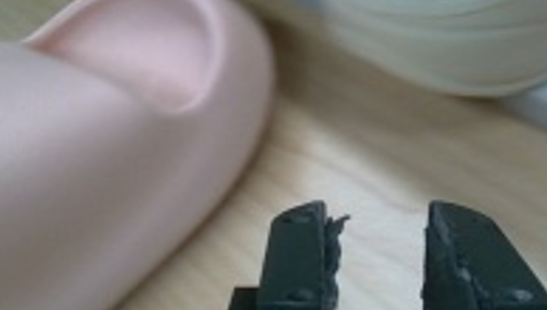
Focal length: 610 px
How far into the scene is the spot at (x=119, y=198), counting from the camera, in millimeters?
180 mm
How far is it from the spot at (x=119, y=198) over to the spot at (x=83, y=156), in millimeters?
16 mm
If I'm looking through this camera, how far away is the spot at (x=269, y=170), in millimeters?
206 mm
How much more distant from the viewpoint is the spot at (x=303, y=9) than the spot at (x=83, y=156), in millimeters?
73 mm
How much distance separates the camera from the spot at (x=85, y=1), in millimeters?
228 mm
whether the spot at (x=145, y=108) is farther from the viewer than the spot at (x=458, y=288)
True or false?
true
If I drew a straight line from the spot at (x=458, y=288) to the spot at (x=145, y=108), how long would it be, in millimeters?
117 mm
